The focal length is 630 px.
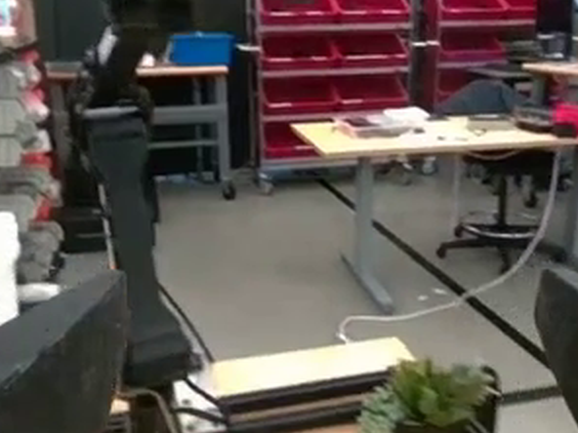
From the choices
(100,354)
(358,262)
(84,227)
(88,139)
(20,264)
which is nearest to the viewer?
(100,354)

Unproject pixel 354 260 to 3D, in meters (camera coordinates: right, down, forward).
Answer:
(0.348, 0.232, 3.419)

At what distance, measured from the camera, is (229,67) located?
4307 mm

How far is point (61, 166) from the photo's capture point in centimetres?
361.9

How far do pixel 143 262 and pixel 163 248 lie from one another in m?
2.958

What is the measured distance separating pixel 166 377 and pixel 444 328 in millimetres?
2170

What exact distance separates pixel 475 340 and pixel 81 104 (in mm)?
2282

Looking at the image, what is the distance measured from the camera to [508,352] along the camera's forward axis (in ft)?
8.390

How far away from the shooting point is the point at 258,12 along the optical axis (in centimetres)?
436.2

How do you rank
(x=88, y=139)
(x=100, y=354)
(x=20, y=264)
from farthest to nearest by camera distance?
(x=20, y=264)
(x=88, y=139)
(x=100, y=354)

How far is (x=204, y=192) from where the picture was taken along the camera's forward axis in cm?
467.1

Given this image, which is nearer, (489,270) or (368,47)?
(489,270)

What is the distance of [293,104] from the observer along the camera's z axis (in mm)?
4474

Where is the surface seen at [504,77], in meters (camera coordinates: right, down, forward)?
(1.420, -0.925, 4.159)

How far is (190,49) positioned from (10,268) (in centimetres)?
231.3

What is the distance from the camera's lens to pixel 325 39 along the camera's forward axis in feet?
14.833

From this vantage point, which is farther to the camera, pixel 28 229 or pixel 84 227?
pixel 84 227

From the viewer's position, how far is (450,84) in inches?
190.07

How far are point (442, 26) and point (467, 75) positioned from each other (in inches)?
16.57

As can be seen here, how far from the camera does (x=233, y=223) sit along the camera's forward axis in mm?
4000

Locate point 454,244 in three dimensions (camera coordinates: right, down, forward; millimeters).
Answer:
(907, 152, 3521)

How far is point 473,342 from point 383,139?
3.085 feet
